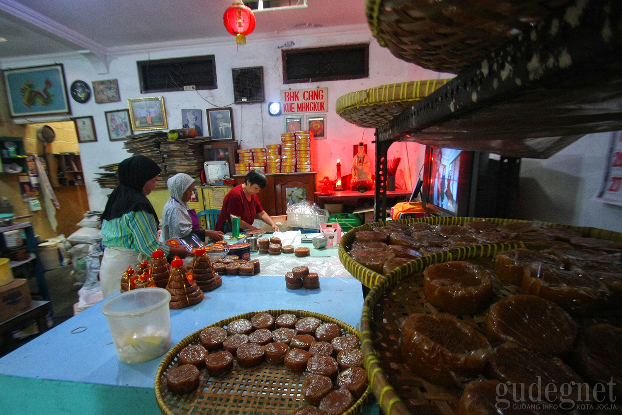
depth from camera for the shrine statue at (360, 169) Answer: 8 ft
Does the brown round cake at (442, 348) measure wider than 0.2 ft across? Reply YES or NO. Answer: YES
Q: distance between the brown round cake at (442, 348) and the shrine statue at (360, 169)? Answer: 7 ft
